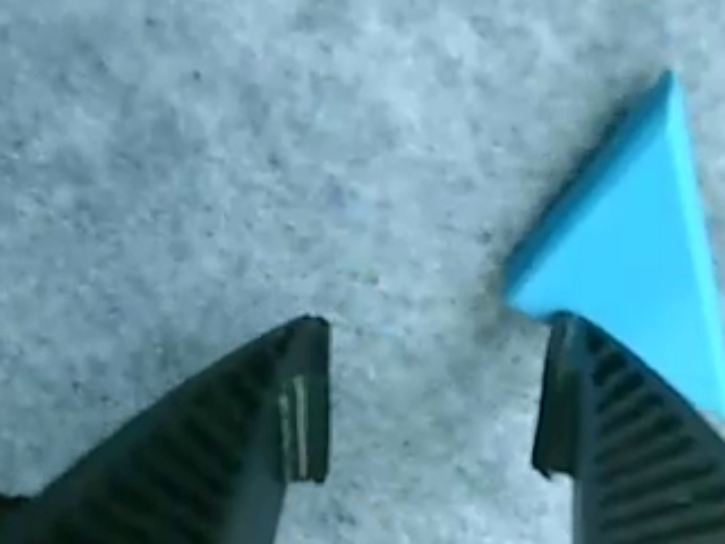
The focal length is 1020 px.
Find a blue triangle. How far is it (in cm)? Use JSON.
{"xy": [619, 257], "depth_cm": 11.9}
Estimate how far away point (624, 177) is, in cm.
11.4
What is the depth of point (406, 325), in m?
0.135
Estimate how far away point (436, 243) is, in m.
0.127
